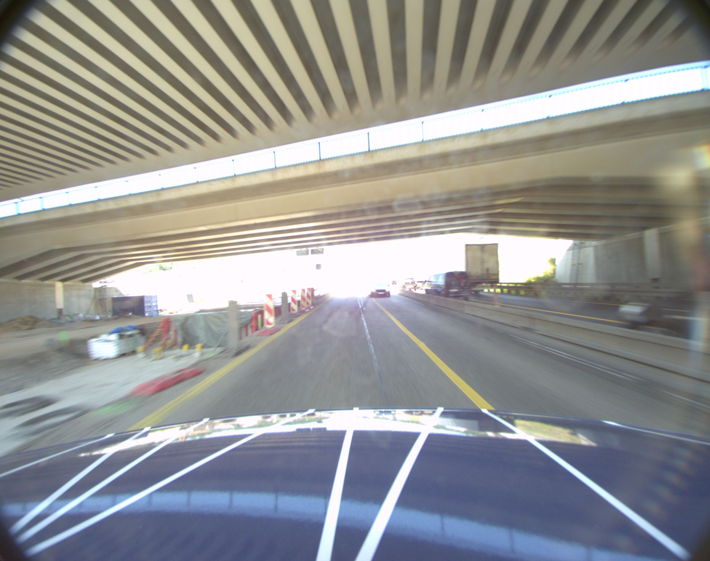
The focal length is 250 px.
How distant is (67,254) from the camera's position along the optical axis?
19.8 metres

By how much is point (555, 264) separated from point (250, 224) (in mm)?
25605

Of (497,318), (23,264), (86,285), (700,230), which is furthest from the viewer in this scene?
(86,285)

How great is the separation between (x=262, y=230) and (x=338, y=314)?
24.9 ft

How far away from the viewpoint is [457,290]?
14668mm

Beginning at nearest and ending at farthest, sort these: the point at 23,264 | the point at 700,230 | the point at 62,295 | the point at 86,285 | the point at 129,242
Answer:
the point at 700,230
the point at 129,242
the point at 23,264
the point at 62,295
the point at 86,285

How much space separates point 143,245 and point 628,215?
29.5 m

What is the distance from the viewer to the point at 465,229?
17805 millimetres

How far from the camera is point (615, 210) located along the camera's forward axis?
12981 millimetres

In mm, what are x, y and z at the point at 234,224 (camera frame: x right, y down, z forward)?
(-6749, -3250, 13834)

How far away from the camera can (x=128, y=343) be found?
376 inches

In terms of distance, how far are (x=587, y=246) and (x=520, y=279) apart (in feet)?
18.6

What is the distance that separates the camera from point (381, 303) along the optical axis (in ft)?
56.7

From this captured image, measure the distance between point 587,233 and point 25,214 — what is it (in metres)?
36.3

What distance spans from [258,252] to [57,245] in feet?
42.8

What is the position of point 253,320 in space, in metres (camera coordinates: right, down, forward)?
(-4.18, 1.52, 10.14)

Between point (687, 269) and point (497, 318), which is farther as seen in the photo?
point (687, 269)

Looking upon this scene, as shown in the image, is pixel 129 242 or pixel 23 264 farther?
pixel 23 264

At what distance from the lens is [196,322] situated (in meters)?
10.2

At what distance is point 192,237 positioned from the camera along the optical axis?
17.1 m

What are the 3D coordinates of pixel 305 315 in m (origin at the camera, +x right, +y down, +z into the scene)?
(-2.59, 1.63, 12.52)

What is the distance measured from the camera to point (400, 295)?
23344mm
